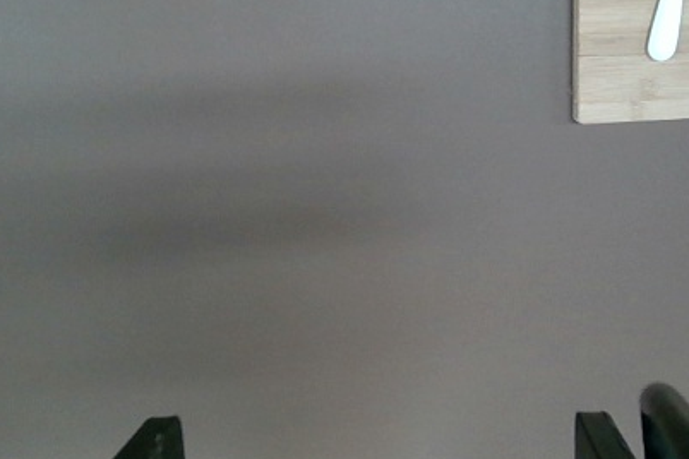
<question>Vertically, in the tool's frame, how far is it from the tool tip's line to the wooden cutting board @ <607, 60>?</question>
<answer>Around 114 mm up, I think.</answer>
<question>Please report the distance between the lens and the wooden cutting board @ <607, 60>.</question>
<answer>Looks like 528 mm.</answer>
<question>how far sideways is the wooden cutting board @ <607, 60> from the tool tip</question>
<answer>From here, 162 mm to the right.</answer>
